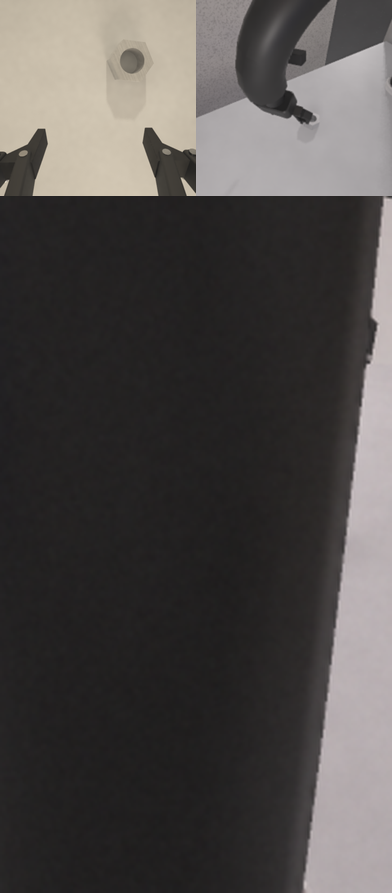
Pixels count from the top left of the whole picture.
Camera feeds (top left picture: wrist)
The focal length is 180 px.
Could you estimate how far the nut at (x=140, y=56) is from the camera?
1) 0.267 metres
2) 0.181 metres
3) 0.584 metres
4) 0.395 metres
2

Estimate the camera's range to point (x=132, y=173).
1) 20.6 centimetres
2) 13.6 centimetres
1

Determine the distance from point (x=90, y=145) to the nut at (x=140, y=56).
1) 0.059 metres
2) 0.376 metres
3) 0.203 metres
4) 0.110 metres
4

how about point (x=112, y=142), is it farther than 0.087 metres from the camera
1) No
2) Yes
2

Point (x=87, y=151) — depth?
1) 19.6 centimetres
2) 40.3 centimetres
1

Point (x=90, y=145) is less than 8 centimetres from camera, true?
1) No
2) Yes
1

